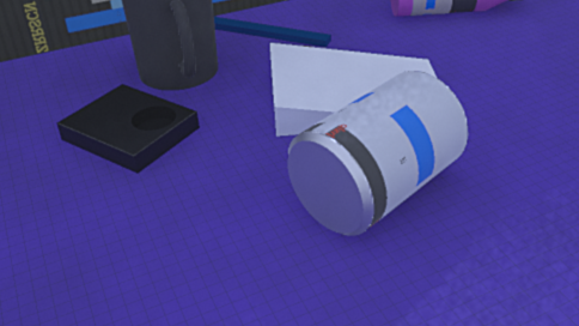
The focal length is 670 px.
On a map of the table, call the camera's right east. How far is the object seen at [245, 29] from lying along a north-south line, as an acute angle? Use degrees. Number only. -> 65
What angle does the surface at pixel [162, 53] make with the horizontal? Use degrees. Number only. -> 88
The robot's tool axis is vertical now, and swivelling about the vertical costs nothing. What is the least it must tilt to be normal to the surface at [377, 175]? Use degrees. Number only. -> 60
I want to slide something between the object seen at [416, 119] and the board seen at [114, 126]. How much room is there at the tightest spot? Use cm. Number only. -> 12
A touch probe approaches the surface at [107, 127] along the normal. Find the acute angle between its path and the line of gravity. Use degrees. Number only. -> 0
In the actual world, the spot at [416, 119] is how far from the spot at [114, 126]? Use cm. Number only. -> 24
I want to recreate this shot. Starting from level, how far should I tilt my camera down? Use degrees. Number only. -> 38
